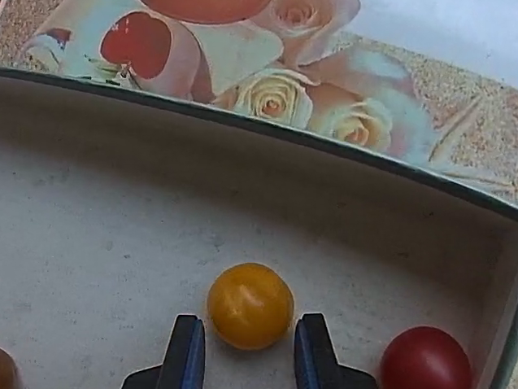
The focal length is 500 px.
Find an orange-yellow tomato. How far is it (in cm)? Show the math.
Position in the image: (249, 306)
Edges: (250, 263), (250, 351)
Apparent size = 351 - 263 = 88 px
True size ≈ 2.3 cm
Depth = focal length × true size / apparent size = 500 × 2.3 / 88 = 13.1 cm
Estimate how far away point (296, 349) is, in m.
0.12
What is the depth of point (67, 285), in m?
0.15
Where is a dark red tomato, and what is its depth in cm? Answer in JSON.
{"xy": [424, 373], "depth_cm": 10.5}
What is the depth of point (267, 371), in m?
0.13
